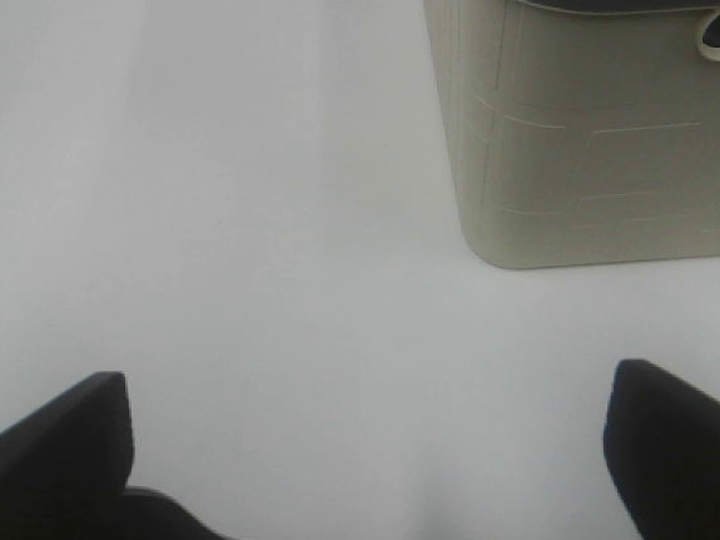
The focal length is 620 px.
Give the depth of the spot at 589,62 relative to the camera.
23.2 centimeters
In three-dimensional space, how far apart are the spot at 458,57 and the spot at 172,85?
27.9 centimeters
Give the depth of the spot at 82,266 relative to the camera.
40.4 centimeters
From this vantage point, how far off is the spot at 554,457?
32.8 centimeters
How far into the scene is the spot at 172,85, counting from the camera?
49.0 centimeters
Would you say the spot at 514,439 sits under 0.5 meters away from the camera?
yes
